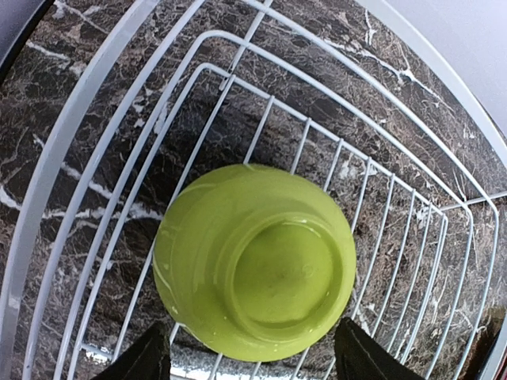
Q: Moving the gripper left: does that take it toward the dish rack at pixel (410, 209)? Yes or no?
A: No
Q: Going by the photo, to move the dish rack at pixel (410, 209) to where the lime-green bowl at pixel (254, 259) is, would you go right or left?
A: Left
Q: Would you say the lime-green bowl at pixel (254, 259) is closer to the viewer than the dish rack at pixel (410, 209), or farther from the viewer?
A: Closer
